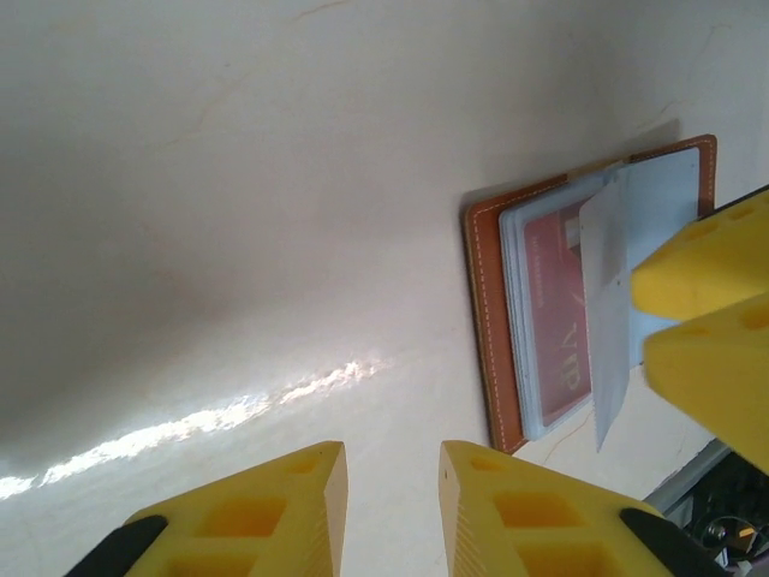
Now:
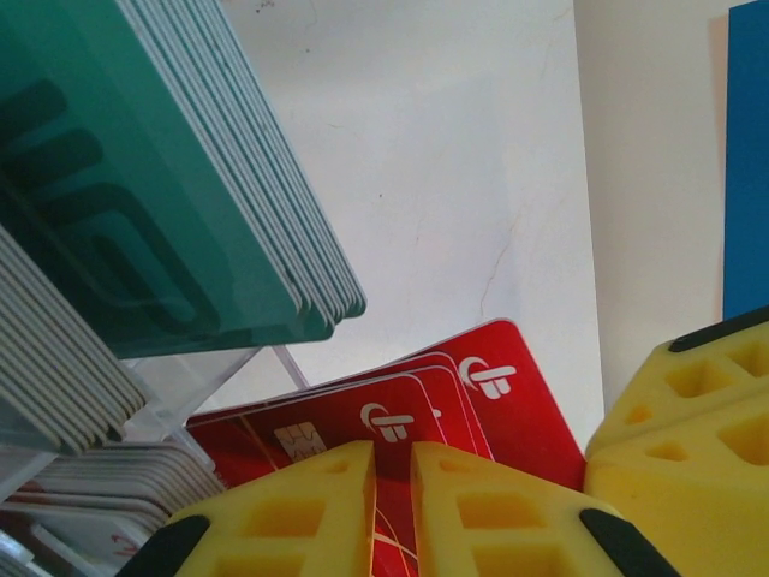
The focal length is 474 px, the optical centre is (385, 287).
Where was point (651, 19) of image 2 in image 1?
out of view
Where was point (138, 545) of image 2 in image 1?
on the gripper
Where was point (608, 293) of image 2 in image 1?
out of view
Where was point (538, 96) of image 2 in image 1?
out of view
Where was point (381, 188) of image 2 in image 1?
out of view
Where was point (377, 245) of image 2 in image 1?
out of view
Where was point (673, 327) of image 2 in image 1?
out of view
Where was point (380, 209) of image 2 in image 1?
out of view
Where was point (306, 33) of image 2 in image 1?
out of view
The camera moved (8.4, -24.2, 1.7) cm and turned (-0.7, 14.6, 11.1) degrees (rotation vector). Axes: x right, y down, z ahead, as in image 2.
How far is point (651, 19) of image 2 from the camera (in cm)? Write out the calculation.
In image 1: out of view, so can't triangulate
Estimated depth ~ 47.6 cm
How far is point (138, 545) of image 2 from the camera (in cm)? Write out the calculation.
In image 1: it moves with the camera, so can't triangulate
Estimated depth ~ 6.9 cm
